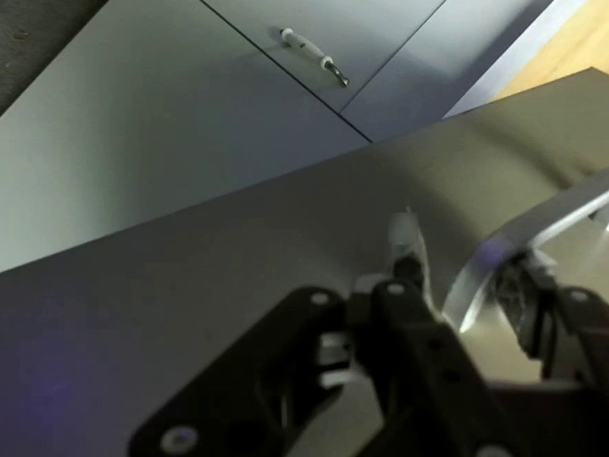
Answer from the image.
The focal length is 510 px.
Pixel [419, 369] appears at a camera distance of 3.5 inches.
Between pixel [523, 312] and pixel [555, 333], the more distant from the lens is pixel [523, 312].
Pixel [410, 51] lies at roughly 22.6 inches from the camera.
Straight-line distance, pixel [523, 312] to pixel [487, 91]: 15.3 inches.
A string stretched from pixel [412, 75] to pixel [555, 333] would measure 19.3 inches.
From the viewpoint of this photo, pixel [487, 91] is 18.8 inches away.
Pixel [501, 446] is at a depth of 2.7 inches.
